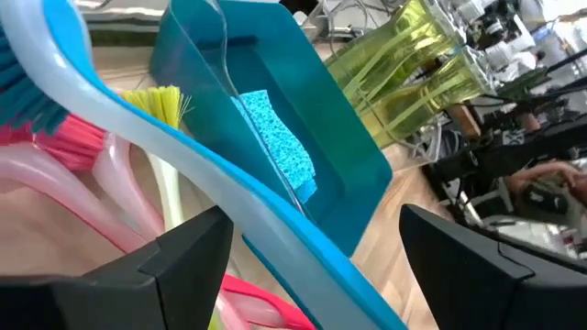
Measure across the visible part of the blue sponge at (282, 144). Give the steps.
Real span ≈ 12.1 cm
Opposite edges: (251, 93), (313, 192)
Apparent span = √((313 - 251)² + (192 - 93)²) = 117 px
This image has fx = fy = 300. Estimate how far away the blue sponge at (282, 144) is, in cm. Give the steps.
Depth = focal length × real span / apparent span = 300 × 12.1 / 117 = 31.0 cm
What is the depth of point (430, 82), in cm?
37.8
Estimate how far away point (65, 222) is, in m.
0.18
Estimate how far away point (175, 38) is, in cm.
22.4
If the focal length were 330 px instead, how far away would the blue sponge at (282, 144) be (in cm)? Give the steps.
Depth = focal length × real span / apparent span = 330 × 12.1 / 117 = 34.1 cm
